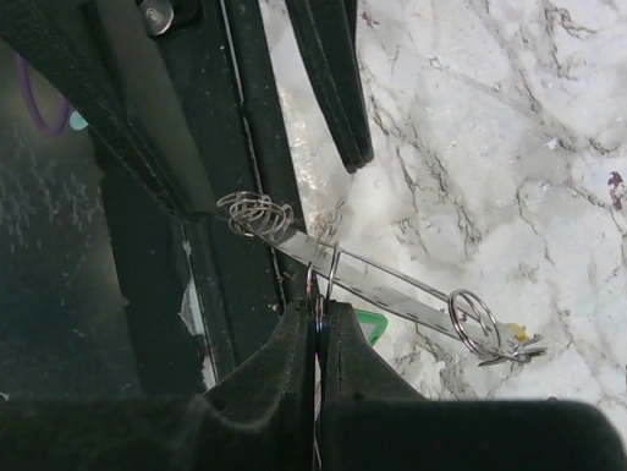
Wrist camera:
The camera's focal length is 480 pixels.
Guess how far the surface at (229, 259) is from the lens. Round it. From the viewpoint of this photo, the surface at (229, 259) is 36cm away.
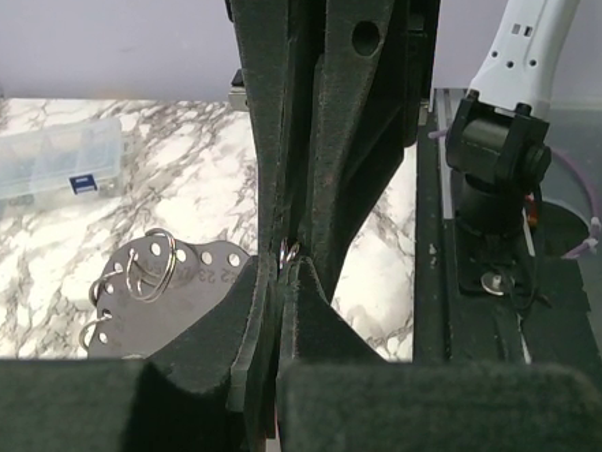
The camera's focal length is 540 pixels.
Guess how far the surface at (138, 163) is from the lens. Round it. From the viewpoint of this photo, the surface at (138, 163) is 72cm away.
